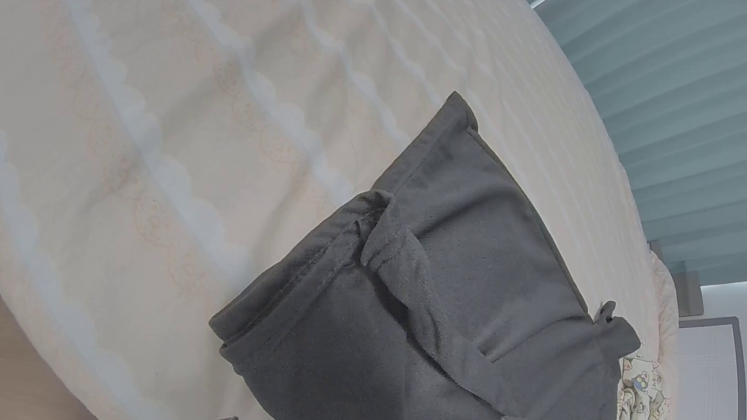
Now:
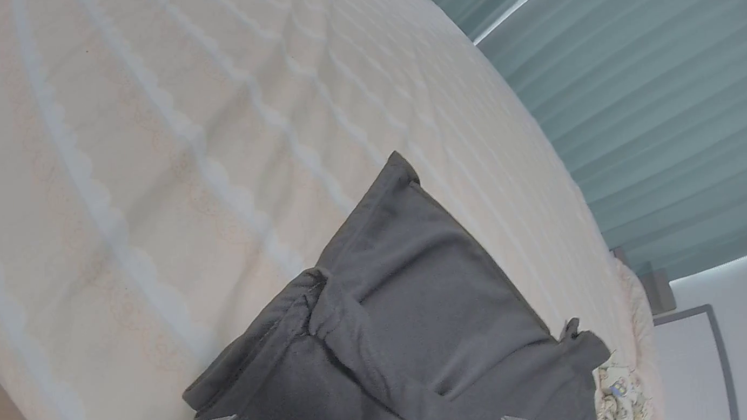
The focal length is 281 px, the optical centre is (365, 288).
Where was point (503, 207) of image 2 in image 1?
[554, 172]
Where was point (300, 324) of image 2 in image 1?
[348, 253]
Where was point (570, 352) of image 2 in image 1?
[602, 335]
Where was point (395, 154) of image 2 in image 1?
[455, 95]
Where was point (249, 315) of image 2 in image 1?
[291, 240]
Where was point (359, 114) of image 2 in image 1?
[417, 51]
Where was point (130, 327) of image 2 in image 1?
[155, 243]
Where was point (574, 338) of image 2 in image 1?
[608, 321]
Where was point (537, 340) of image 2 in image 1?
[574, 317]
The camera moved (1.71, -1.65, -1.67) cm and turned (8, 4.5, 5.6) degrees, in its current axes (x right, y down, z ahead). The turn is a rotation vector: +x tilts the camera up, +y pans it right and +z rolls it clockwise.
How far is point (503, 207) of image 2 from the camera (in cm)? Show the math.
Match in image 1: (554, 172)
Lens distortion: too large to triangulate
Depth ≈ 41.1 cm
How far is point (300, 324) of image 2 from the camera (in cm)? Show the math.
Match in image 1: (348, 253)
Lens distortion: small
Corrected for the turn = (348, 253) rotated by (-8, -4.5, -5.6) degrees = (324, 295)
Disparity in y = 295 - 324 = -29 px
Pixels from centre = 295 - 288 = 7 px
Depth = (focal length * move down - pixels from centre * move ahead) / disparity = (281 * (-1.65) - 7 * (-1.67)) / (-29) = (-463.65 - (-11.69)) / (-29) = -451.96 / (-29) = 15.6 cm
